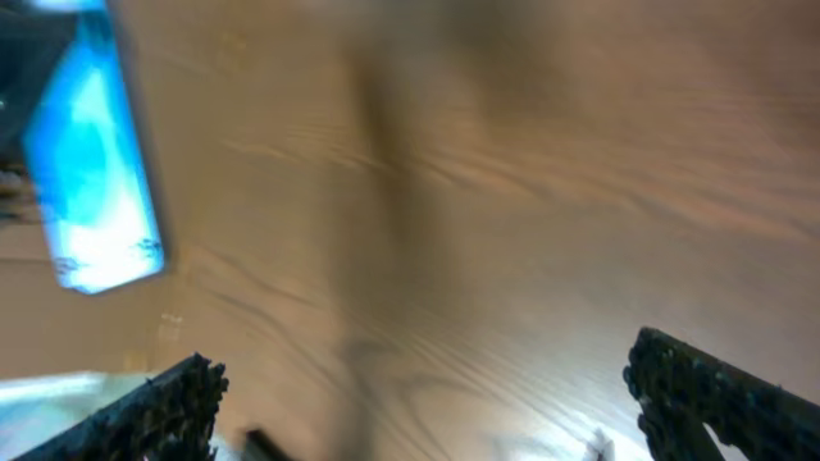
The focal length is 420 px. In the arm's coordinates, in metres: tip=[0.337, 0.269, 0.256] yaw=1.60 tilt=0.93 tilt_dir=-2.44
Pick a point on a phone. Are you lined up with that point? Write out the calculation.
Phone: pixel (81, 140)
Going straight down, the gripper lands at: (644, 351)
Offset right in the image ≈ -0.157 m
Offset up in the image ≈ 0.094 m
Image right, in the arm's axes = (cos(yaw), sin(yaw)) = (cos(1.60), sin(1.60)) = (-0.029, 1.000)
Image up, in the arm's axes = (-sin(yaw), cos(yaw)) = (-1.000, -0.029)
Move = offset right × image right + offset up × image up = -0.157 × (-0.029, 1.000) + 0.094 × (-1.000, -0.029) = (-0.089, -0.160) m
Goal = tip + move = (0.337, 0.269) + (-0.089, -0.160) = (0.248, 0.109) m
Distance to move = √((-0.089)² + (-0.160)²) = 0.183 m
Lined up (within 0.02 m)? 0.183 ≥ 0.02, so no
